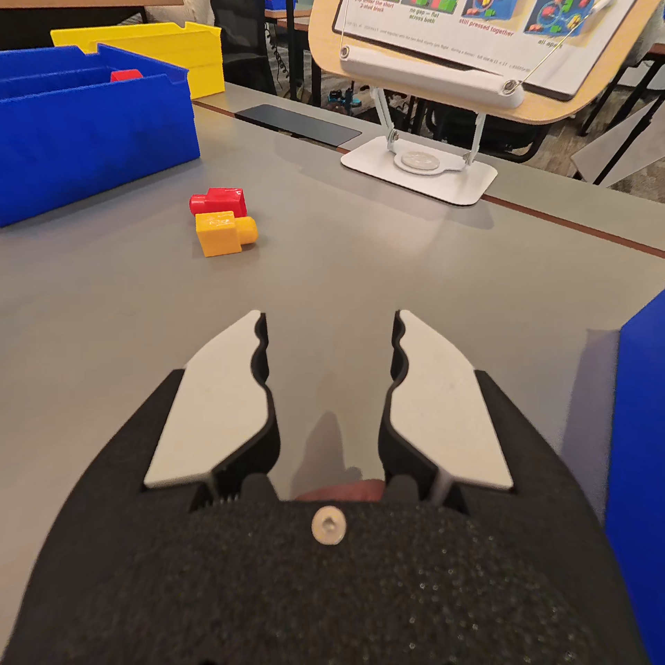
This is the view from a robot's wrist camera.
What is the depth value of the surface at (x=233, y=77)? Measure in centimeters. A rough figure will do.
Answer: 115 centimeters.
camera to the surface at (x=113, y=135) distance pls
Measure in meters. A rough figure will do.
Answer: 0.34 meters.
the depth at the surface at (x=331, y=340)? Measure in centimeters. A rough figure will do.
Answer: 24 centimeters.
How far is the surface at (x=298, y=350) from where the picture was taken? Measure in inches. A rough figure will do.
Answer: 9 inches.
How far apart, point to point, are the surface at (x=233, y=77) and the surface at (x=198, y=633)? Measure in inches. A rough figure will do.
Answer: 63 inches.
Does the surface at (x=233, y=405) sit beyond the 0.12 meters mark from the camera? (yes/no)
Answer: No.
